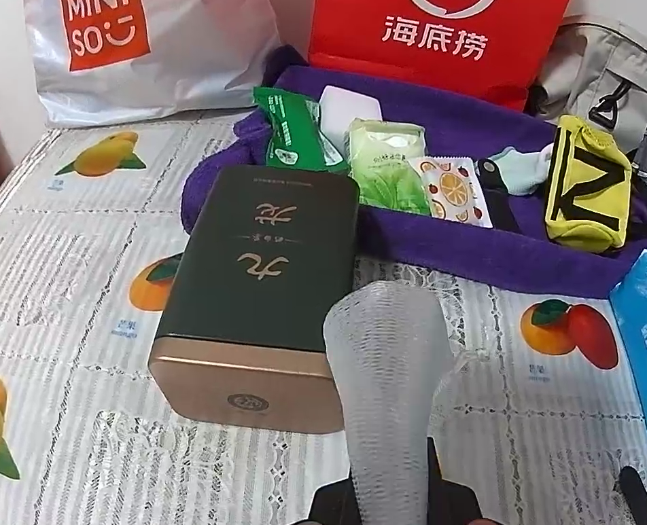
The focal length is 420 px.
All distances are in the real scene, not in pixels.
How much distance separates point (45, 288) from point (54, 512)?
0.465 feet

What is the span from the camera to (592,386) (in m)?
0.216

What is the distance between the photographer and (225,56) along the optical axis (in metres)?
0.325

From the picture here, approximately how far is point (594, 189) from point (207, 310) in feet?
0.942

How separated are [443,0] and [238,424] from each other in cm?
36.6

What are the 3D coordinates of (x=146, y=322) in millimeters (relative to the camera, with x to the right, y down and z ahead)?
(-102, 30, 222)

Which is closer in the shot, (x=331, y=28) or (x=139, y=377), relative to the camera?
(x=139, y=377)

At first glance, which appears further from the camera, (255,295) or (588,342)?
(588,342)

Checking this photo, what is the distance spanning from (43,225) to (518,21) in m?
0.430

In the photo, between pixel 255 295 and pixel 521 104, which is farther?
pixel 521 104

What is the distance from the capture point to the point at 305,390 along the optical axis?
15.2 cm

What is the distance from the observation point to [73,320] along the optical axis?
0.718 ft

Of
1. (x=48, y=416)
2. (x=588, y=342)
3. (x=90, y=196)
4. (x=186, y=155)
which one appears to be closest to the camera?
(x=48, y=416)

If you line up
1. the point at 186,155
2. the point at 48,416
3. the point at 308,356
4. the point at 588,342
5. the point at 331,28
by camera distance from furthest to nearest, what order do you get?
the point at 331,28 > the point at 186,155 > the point at 588,342 > the point at 48,416 > the point at 308,356

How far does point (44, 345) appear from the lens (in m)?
0.206

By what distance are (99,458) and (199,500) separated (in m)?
0.058

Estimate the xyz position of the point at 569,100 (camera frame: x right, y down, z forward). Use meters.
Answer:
(0.253, -0.191, 0.376)

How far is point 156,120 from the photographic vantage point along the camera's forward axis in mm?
359

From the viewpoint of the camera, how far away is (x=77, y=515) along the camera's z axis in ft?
0.482

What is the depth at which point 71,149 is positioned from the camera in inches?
13.08

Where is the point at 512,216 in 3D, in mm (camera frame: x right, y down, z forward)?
(147, -41, 306)

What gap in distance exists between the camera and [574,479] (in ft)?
0.570

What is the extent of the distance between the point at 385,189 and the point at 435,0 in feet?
0.679
